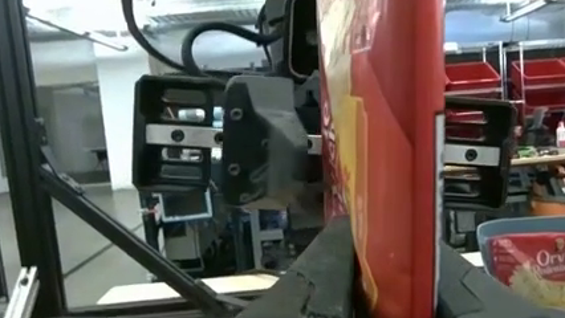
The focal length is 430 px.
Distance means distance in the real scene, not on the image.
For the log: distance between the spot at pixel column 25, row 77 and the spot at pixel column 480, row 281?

About 59.9 cm

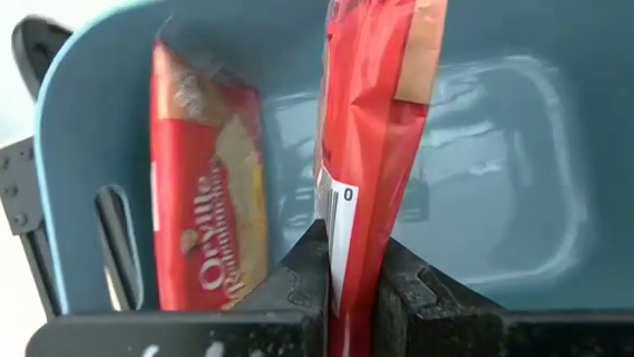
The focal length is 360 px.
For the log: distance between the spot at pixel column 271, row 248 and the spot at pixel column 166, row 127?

About 12.0 cm

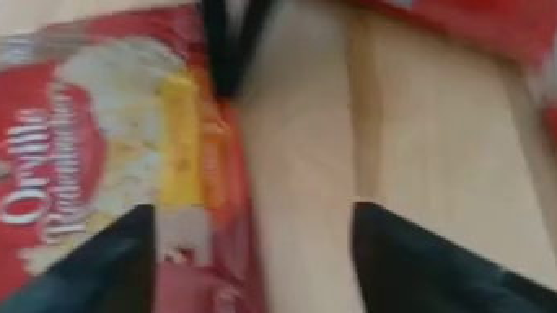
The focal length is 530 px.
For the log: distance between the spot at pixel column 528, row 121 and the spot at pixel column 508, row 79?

About 1.8 cm

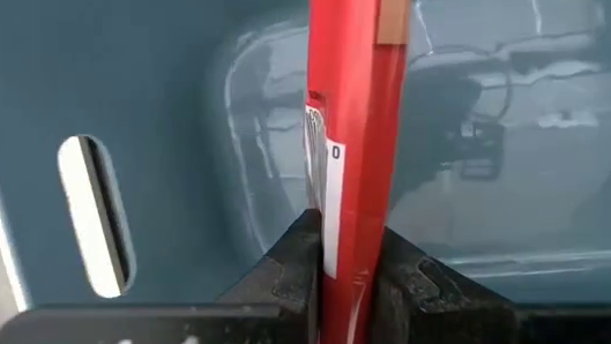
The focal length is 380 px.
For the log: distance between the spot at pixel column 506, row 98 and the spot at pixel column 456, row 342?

About 15.9 cm

